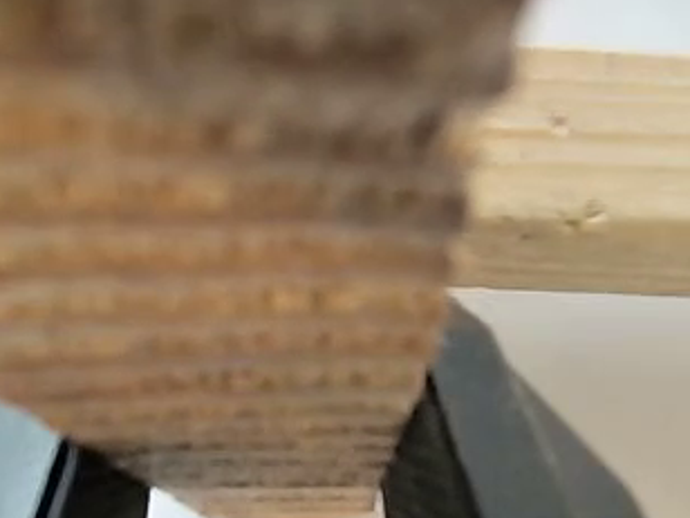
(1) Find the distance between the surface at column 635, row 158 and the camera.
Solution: The surface at column 635, row 158 is at a depth of 0.084 m.
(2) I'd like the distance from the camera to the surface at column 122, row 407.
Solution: The surface at column 122, row 407 has a depth from the camera of 0.062 m.
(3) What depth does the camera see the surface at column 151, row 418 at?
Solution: Looking through the camera, the surface at column 151, row 418 is about 0.064 m away.
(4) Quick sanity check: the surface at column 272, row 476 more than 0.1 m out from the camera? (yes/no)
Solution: No
